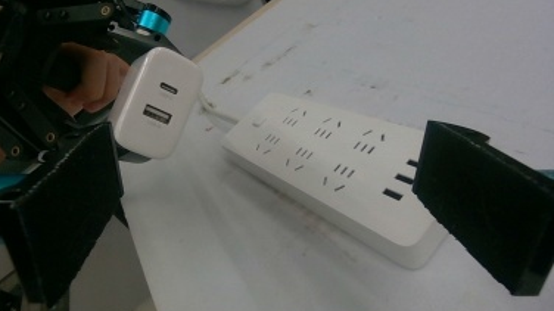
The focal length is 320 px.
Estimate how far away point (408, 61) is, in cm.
33.6
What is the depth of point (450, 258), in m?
0.194
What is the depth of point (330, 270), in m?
0.223
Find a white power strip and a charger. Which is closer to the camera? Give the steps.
White power strip: at (333, 155), depth: about 25.5 cm
Charger: at (149, 114), depth: about 14.0 cm
Depths: 14.0 < 25.5
Answer: charger
